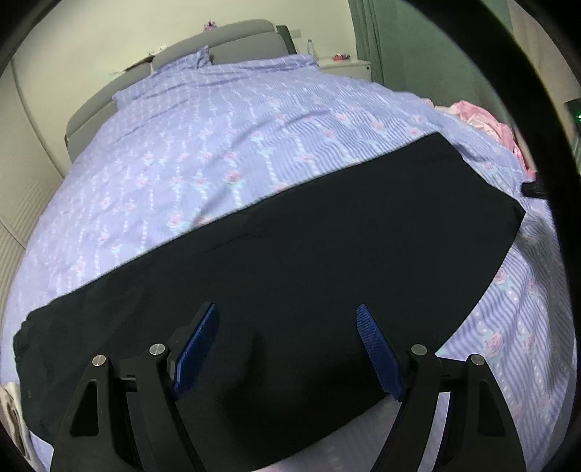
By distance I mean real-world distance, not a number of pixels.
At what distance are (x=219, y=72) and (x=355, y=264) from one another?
1156 millimetres

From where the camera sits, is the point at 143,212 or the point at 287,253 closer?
the point at 287,253

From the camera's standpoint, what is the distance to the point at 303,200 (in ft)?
0.703

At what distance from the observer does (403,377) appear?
0.197 feet

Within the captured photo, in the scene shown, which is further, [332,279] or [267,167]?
[267,167]

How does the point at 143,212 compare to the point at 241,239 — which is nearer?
the point at 241,239

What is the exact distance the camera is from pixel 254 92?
55.1 cm

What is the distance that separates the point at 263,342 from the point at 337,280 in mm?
69

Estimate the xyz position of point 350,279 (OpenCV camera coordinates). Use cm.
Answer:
(4.7, 2.4, 15.8)

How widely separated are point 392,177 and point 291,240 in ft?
0.437

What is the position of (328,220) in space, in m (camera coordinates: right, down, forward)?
(0.037, -0.023, 0.193)

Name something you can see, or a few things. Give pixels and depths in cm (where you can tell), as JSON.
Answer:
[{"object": "white nightstand", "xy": [349, 67], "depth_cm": 116.2}, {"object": "black pants", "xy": [327, 276], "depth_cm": 16.2}, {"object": "pink garment", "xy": [487, 123]}, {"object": "green curtain", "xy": [418, 47]}, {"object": "grey headboard", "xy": [218, 40]}]

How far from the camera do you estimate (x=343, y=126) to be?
11.79 inches

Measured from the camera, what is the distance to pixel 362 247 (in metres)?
0.171

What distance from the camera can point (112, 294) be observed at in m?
0.176

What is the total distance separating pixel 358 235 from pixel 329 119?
24.4 centimetres

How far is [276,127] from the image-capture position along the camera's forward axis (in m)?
0.330

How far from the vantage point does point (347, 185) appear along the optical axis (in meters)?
0.217
